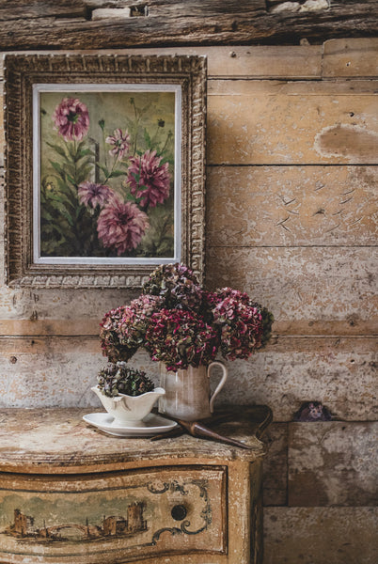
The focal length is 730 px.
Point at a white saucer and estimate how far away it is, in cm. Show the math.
Position in the image: (131, 431)
Edge pixels: (86, 422), (176, 426)
Size in the image = √((176 − 86)² + (426 − 422)²) = 90 px
Physical size ≈ 20.7 cm
Depth = focal length × physical size / size in the image = 730 × 20.7 / 90 = 167.9 cm
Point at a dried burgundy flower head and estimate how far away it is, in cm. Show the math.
Position in the image: (181, 339)
Edge pixels: (147, 330), (216, 350)
Size in the image = √((216 − 147)² + (350 − 330)²) = 72 px
Physical size ≈ 16.0 cm
Depth = focal length × physical size / size in the image = 730 × 16.0 / 72 = 162.2 cm
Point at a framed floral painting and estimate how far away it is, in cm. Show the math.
Position in the image: (102, 167)
Edge pixels: (84, 286), (121, 54)
Size in the image = √((121 − 84)² + (286 − 54)²) = 235 px
Physical size ≈ 61.9 cm
Depth = focal length × physical size / size in the image = 730 × 61.9 / 235 = 192.3 cm
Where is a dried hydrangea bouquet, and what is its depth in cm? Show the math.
Position in the image: (186, 335)
Edge pixels: (102, 331), (267, 338)
Size in the image = √((267 − 102)² + (338 − 331)²) = 165 px
Physical size ≈ 37.7 cm
Depth = focal length × physical size / size in the image = 730 × 37.7 / 165 = 166.8 cm
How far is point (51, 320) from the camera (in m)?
1.956
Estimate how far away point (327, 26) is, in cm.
195.0
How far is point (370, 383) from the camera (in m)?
1.955
